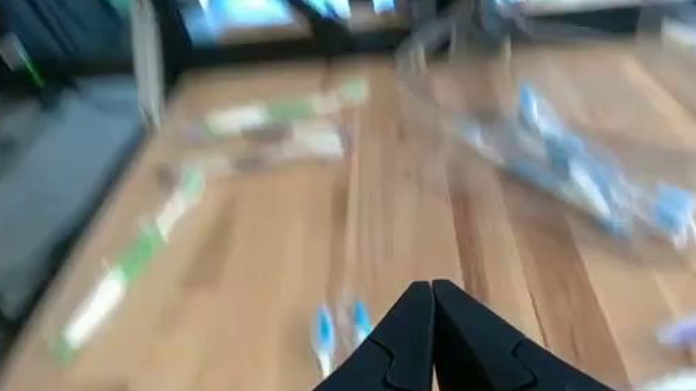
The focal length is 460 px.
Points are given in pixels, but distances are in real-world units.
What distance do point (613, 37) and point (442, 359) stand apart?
1.993ft

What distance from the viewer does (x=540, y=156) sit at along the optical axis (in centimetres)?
38.2

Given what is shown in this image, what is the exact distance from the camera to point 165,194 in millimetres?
440

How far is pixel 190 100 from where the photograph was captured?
22.58 inches

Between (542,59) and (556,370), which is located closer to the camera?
(556,370)

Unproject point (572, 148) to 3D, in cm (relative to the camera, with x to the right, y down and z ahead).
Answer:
(19.2, -4.0, 37.3)

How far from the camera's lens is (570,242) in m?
0.32

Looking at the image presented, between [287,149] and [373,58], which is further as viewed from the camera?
[373,58]

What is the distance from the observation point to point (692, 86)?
0.45m

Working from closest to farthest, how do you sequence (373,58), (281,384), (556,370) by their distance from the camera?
(556,370), (281,384), (373,58)

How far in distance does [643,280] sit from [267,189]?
0.31 m

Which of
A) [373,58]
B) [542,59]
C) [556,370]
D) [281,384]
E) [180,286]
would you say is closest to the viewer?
[556,370]

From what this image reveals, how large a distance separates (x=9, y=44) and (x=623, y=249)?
747mm

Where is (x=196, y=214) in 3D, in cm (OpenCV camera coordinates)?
(-13.1, 1.7, 41.1)

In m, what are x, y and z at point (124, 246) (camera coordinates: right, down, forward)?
(-0.182, 0.043, 0.391)

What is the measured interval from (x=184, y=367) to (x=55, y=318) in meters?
0.12

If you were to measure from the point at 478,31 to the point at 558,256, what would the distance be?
0.36 meters

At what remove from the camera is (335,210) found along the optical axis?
390 mm

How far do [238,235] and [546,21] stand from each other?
472 millimetres

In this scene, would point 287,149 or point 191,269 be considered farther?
point 287,149

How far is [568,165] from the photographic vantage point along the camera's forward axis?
353 millimetres

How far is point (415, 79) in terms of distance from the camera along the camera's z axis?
21.18 inches

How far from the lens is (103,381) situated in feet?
0.99
